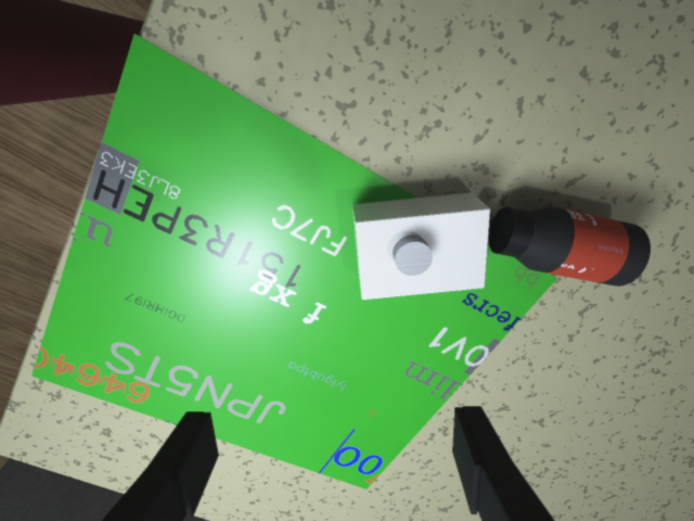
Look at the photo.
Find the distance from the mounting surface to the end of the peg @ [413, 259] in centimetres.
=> 1.0
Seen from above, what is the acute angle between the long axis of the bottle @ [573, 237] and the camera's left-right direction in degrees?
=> 12
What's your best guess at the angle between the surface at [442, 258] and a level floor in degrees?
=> 0
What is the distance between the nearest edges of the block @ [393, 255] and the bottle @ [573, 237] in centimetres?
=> 0.8
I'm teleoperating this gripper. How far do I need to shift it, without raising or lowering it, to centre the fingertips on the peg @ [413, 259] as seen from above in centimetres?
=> 4.9
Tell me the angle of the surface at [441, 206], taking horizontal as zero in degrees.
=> 90
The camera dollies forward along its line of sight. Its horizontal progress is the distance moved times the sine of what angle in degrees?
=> 26
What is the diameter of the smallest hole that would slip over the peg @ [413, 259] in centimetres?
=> 2.2
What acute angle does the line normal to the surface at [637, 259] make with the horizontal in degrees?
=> 77
